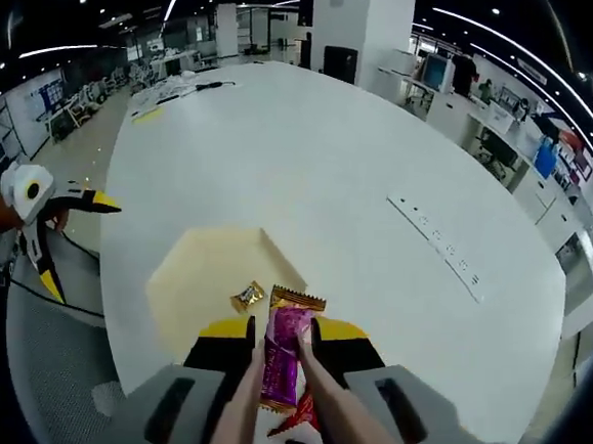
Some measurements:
From the lens, the cream hexagonal tray @ x=195, y=275 is about twenty-nine centimetres away.
The small gold-wrapped sweet @ x=247, y=297 appears at a camera distance of twenty-seven centimetres.
The camera depth at the magenta candy bar @ x=281, y=351 is eleven centimetres.
The distance between the lens and pixel x=261, y=116 is sixty-four centimetres.
